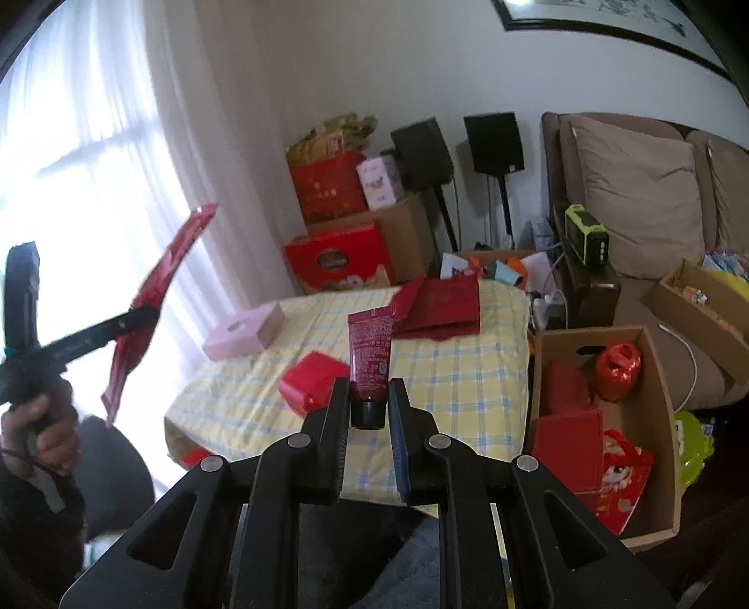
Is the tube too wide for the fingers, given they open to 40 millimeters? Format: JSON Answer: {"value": false}
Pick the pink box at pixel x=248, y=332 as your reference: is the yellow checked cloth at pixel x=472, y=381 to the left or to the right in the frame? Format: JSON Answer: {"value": "right"}
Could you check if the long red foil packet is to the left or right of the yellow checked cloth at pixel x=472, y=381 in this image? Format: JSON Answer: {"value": "left"}
